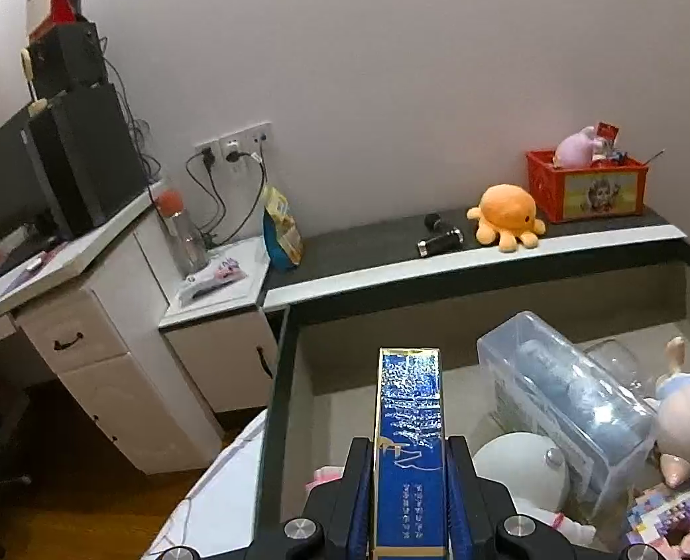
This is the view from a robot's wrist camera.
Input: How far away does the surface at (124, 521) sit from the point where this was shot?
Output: About 974 mm
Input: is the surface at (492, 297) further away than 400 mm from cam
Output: No
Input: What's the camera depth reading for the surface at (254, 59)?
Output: About 1025 mm
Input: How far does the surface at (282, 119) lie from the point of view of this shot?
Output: About 1117 mm
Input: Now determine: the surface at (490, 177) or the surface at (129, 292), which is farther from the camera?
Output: The surface at (490, 177)
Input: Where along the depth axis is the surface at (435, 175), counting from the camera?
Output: About 1189 mm
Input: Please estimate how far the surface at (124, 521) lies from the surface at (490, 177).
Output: About 1568 mm
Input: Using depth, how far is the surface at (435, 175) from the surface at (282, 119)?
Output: About 481 mm
